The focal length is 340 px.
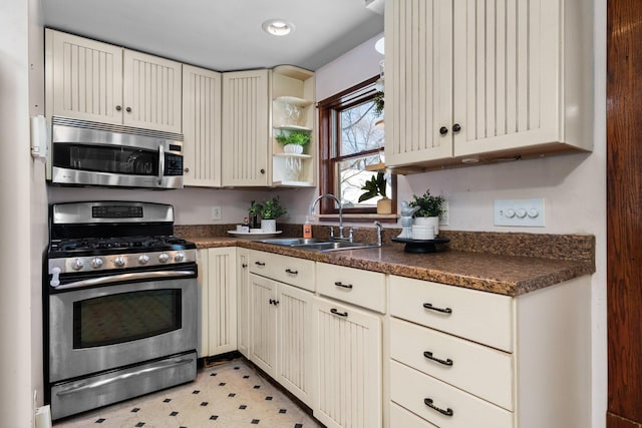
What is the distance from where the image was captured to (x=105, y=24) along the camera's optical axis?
6.92ft

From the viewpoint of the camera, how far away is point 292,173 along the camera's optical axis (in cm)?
283

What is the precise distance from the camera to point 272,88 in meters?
2.71

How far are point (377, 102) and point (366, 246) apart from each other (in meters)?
0.85

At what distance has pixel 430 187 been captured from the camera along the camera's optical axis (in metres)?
1.88

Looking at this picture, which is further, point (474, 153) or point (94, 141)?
point (94, 141)

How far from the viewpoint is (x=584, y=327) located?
1.24 metres

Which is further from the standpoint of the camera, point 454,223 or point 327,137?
point 327,137

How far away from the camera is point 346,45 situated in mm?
2389

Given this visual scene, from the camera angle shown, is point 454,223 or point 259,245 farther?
point 259,245

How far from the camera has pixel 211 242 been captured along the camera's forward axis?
7.93 feet

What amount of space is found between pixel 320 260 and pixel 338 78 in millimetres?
1553

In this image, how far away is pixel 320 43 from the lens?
2.36 m

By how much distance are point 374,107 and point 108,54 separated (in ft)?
6.02

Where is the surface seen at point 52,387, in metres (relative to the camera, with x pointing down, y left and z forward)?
(0.89, 1.37, 1.76)

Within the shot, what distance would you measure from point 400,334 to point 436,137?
0.82 m

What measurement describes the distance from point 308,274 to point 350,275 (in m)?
0.32

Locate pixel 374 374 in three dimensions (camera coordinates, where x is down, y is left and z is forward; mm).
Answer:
(627, -210, 1341)

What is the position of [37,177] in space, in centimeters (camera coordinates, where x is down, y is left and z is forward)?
(-13, 105, 127)

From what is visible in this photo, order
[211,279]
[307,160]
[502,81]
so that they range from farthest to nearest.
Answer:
[307,160], [211,279], [502,81]

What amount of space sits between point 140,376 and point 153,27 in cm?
212

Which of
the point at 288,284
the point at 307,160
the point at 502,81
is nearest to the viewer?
the point at 502,81

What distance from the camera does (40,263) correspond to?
1.51 meters
